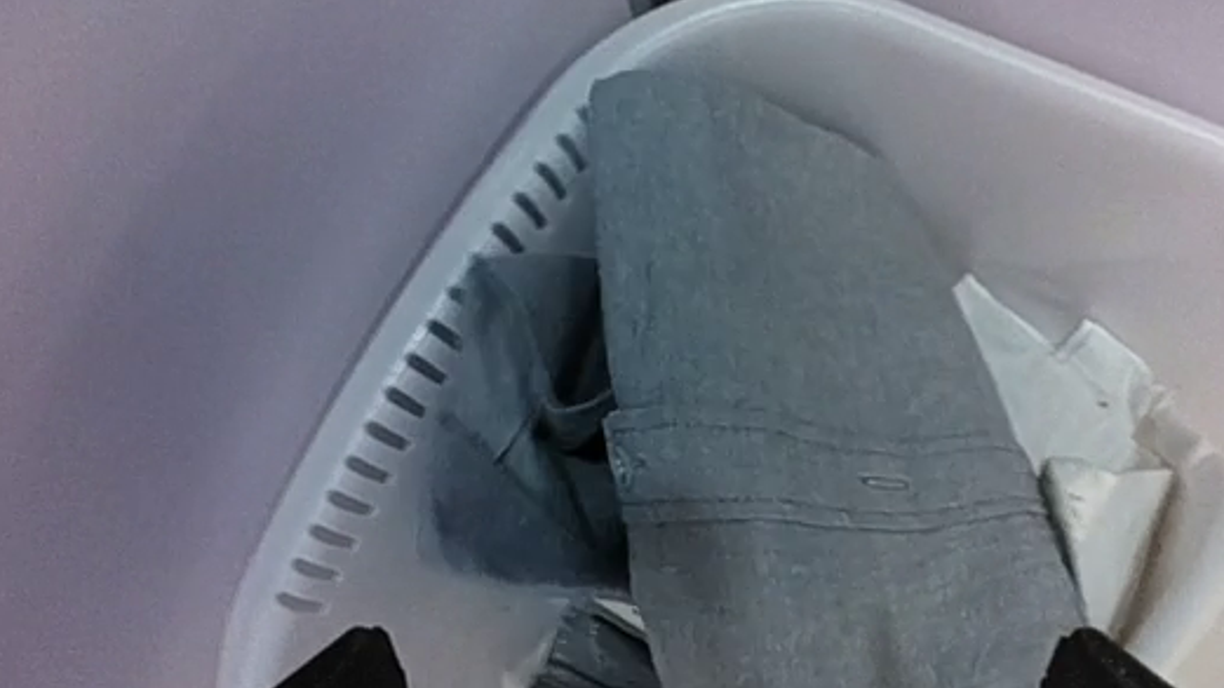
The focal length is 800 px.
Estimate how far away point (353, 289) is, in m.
0.214
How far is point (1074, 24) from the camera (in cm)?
24.1
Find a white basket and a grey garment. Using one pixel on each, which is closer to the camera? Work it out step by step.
White basket: at (1093, 203), depth ≈ 26.3 cm
Grey garment: at (520, 475), depth ≈ 21.2 cm
Depths: 21.2 < 26.3
Answer: grey garment
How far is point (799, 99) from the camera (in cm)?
27.6
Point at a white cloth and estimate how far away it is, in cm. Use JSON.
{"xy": [1161, 545], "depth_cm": 22.3}
